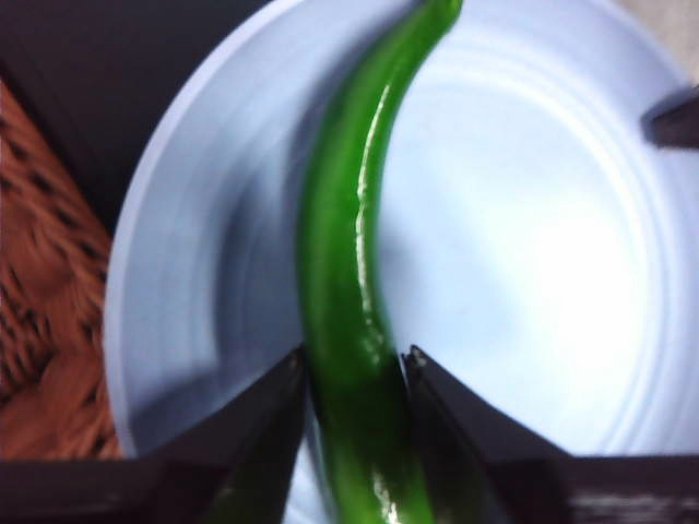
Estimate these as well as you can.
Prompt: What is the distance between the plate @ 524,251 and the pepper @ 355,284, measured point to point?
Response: 9.4 centimetres

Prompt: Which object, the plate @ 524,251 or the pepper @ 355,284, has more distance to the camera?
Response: the plate

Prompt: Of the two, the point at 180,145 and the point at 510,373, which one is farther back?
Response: the point at 510,373

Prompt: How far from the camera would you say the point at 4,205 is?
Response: 15.6 centimetres

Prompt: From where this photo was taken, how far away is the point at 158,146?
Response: 12.1 centimetres

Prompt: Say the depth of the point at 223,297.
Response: 14.4 centimetres

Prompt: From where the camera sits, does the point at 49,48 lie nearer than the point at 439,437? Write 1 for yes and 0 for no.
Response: 0

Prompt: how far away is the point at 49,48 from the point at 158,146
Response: 8.6 centimetres

